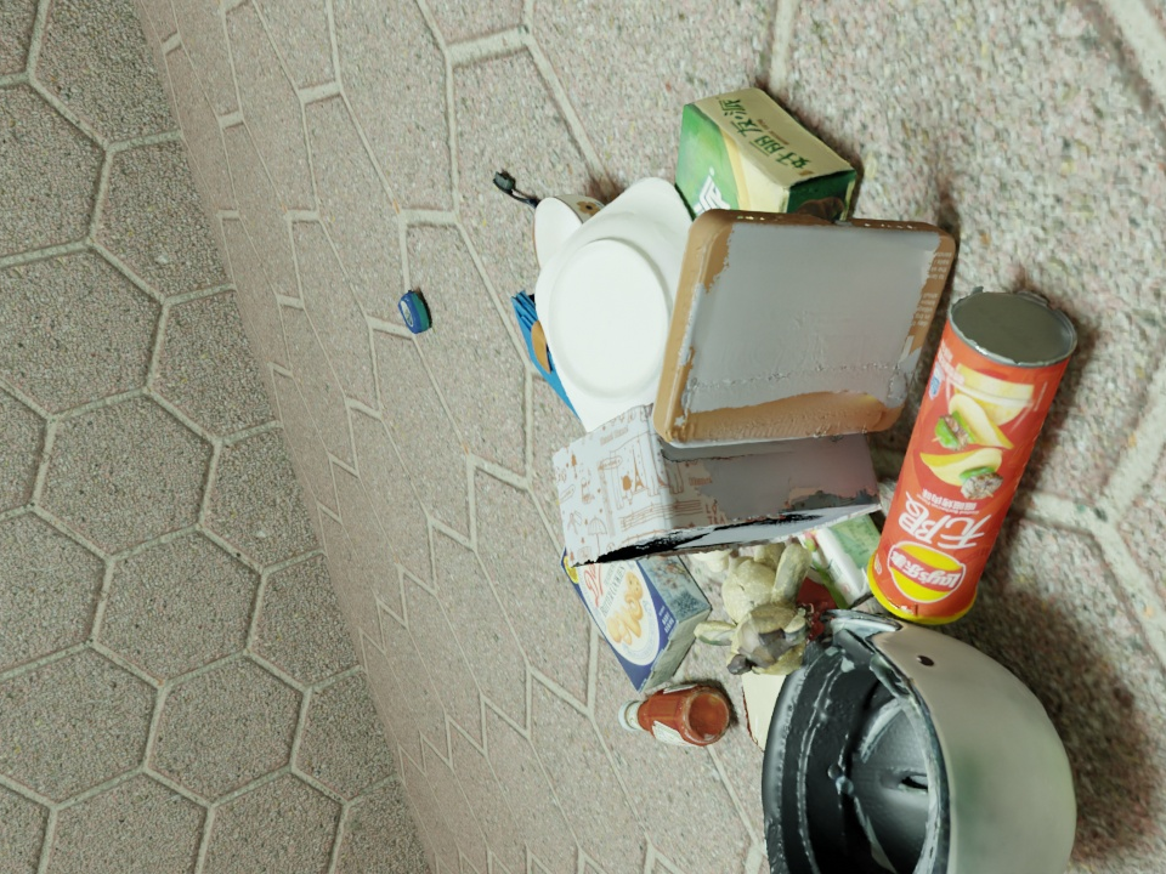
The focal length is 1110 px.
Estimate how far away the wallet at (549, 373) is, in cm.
111.0
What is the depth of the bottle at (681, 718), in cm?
118.3
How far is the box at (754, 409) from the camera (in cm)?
67.0
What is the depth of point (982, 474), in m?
0.622
